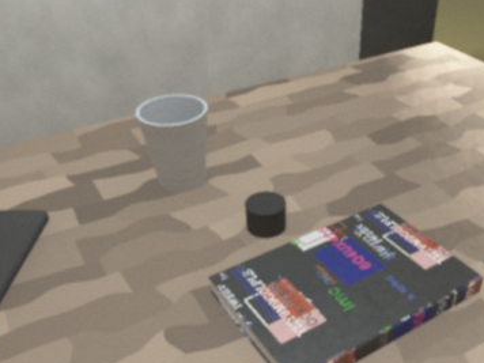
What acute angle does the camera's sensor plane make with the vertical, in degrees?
33°.

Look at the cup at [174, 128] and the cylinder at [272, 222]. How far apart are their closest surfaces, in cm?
7.5 cm.

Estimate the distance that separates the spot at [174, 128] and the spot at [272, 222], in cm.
12.6 cm.

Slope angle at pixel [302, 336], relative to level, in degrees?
0°.

